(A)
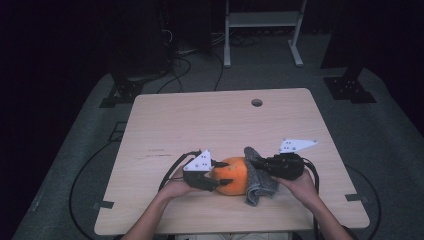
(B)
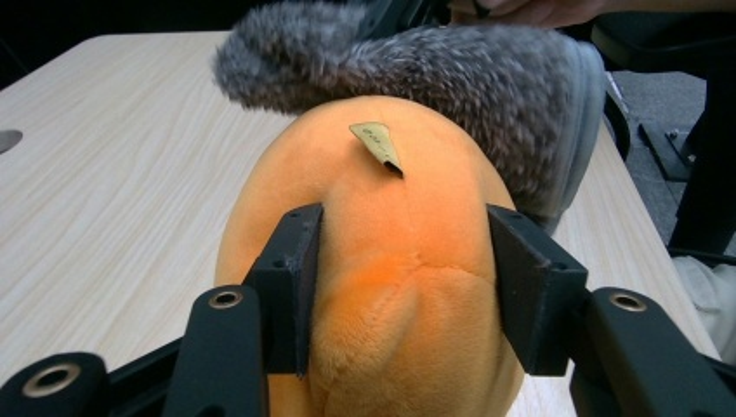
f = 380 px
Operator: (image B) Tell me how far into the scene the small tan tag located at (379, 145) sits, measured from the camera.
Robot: 8.9 cm
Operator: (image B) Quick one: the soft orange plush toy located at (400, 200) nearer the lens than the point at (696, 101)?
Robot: yes
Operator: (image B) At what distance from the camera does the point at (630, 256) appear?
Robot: 20.4 cm
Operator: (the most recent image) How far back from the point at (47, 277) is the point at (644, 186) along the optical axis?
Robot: 93.9 cm
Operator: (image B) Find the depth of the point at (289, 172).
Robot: 9.9 cm
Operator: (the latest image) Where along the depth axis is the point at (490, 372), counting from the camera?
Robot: 8.0 cm
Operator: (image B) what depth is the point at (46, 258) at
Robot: 23.6 cm
